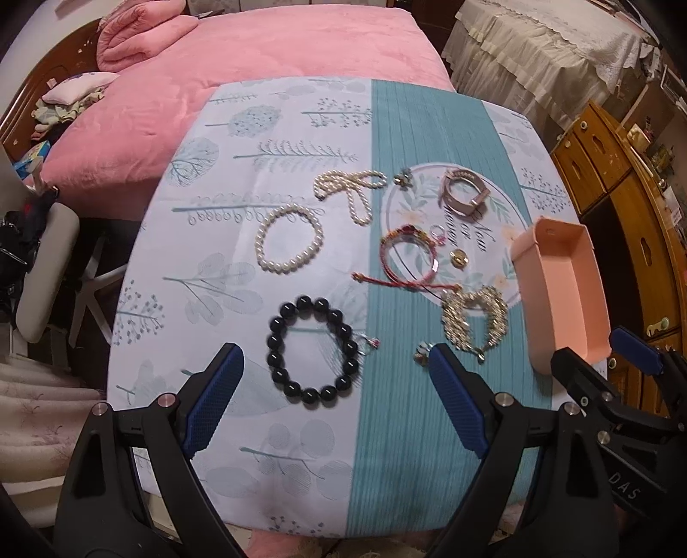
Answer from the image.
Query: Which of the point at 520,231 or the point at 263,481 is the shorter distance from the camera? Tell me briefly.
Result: The point at 263,481, by the look of it.
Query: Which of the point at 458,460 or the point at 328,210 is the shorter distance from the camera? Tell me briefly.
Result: The point at 458,460, by the look of it.
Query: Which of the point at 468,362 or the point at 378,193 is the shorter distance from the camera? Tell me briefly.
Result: The point at 468,362, by the look of it.
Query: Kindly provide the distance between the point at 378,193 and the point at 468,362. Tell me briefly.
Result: Looks like 0.202 meters.
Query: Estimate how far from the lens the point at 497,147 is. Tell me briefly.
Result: Roughly 0.340 meters from the viewpoint.
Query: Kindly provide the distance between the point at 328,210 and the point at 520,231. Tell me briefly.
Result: I get 0.245 meters.
